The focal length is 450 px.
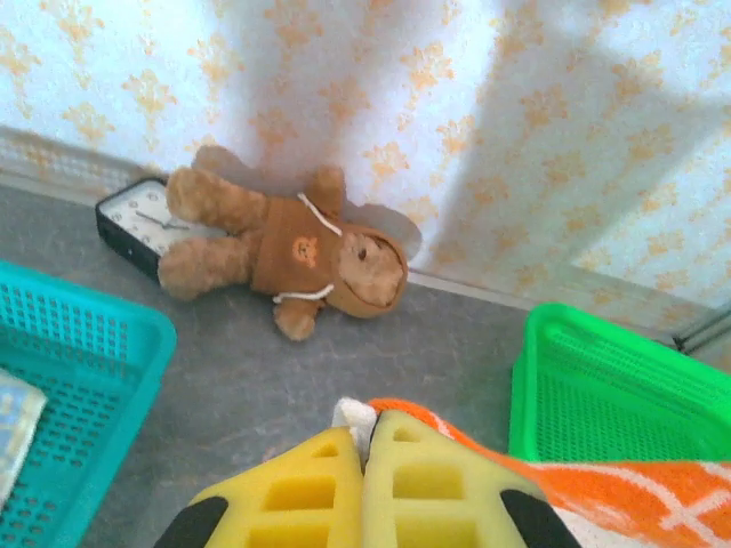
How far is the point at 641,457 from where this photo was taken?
1.925 feet

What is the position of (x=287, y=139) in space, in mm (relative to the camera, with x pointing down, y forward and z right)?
(-164, 545, -88)

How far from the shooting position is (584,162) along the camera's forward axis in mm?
551

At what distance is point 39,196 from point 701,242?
905 millimetres

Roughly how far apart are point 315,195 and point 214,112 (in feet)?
0.500

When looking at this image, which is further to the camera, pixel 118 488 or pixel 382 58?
pixel 382 58

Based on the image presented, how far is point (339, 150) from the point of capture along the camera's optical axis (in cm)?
55.3

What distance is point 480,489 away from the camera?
0.064 m

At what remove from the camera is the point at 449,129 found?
52.6cm

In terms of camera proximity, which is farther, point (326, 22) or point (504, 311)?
point (504, 311)

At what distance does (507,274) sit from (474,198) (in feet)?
0.553

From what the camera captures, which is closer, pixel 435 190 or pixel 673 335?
pixel 435 190

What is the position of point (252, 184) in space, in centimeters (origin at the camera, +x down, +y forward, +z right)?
(-12.1, 59.7, -14.2)

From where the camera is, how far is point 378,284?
54.9 centimetres

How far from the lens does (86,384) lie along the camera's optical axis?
0.440 metres

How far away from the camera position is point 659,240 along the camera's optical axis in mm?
640

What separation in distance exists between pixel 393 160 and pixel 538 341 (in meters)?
0.307
